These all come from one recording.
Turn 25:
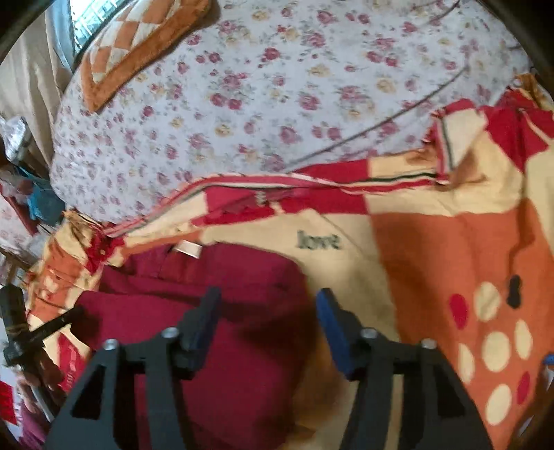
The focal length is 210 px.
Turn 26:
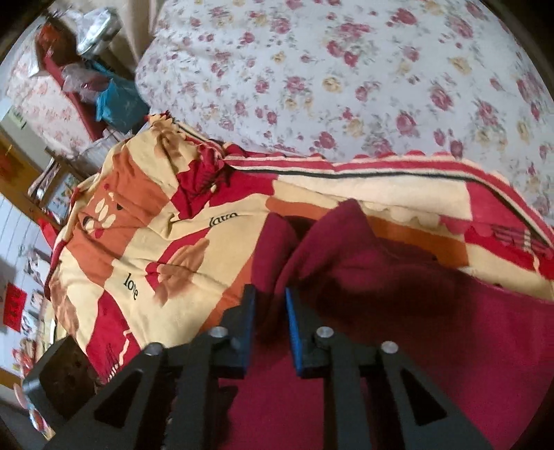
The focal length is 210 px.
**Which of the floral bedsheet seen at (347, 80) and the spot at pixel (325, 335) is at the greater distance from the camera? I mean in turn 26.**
I think the floral bedsheet seen at (347, 80).

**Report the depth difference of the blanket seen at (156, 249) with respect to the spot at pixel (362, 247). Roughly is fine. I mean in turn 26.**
I'd say 20 centimeters.

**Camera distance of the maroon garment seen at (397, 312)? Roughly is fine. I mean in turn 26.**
Close to 13 centimeters.

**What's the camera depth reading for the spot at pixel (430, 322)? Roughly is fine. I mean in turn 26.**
Approximately 11 centimeters.

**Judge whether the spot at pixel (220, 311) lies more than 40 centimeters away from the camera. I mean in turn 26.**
No

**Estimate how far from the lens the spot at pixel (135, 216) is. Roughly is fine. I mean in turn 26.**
Estimated at 35 centimeters.

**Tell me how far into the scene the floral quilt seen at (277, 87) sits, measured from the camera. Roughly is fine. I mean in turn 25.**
It's 26 centimeters away.

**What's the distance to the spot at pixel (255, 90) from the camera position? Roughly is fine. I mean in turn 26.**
The depth is 28 centimeters.

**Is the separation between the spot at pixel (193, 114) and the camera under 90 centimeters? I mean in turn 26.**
Yes

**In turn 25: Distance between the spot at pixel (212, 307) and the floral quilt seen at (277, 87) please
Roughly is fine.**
They're about 31 centimeters apart.

